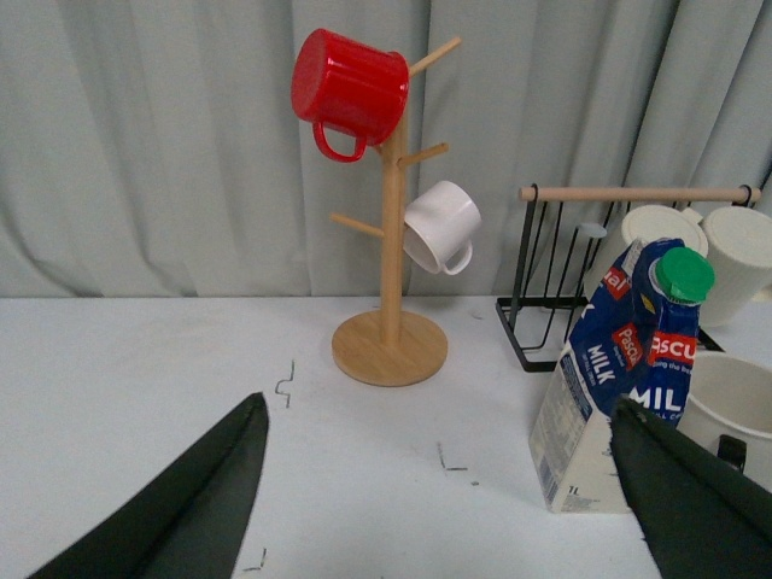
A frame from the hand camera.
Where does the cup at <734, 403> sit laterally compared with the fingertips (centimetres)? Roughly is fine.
About 29 cm right.

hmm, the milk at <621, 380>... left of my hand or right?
Right!

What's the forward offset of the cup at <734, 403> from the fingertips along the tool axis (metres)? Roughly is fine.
0.23 m from the fingertips.

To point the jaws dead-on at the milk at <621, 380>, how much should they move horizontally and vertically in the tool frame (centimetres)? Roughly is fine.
The gripper should go 14 cm right and 13 cm down.

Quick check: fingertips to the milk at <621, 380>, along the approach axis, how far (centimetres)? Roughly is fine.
Close to 16 cm.

